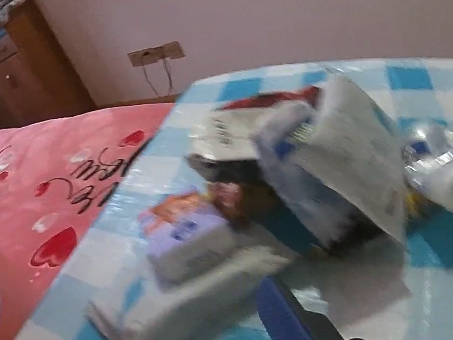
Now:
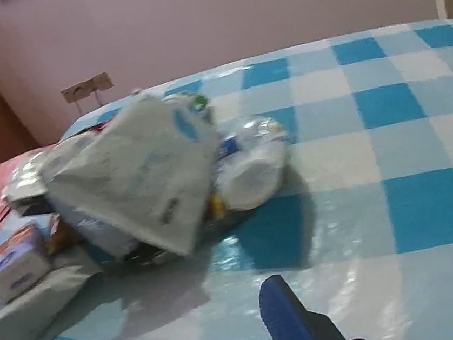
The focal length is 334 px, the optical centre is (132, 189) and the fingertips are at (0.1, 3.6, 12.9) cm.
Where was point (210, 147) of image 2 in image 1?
[399, 143]
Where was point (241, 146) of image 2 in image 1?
[431, 149]
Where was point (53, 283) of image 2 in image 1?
[246, 264]
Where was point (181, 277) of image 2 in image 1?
[377, 269]
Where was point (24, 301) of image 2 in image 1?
[210, 282]
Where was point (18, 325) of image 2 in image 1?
[196, 310]
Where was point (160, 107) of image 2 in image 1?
[360, 92]
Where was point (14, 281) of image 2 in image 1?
[193, 258]
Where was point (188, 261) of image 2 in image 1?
[390, 255]
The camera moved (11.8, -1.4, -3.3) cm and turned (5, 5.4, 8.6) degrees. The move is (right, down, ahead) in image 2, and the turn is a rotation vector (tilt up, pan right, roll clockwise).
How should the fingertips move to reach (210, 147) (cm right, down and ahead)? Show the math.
In image 1: (399, 143)
Lens distortion: too large to triangulate
Depth ≈ 24.3 cm
Right of the camera ≈ 5.8 cm
Down from the camera ≈ -3.2 cm
From the fingertips = (right, down, depth) - fingertips = (5.8, -3.2, 24.3) - (0.1, 3.6, 12.9) = (5.7, -6.8, 11.4) cm
Is that point where the fingertips would close? no
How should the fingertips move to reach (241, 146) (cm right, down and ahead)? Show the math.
In image 1: (431, 149)
Lens distortion: too large to triangulate
Depth ≈ 22.3 cm
Right of the camera ≈ 7.6 cm
Down from the camera ≈ -3.0 cm
From the fingertips = (right, down, depth) - fingertips = (7.6, -3.0, 22.3) - (0.1, 3.6, 12.9) = (7.5, -6.6, 9.4) cm
Is that point where the fingertips would close? no
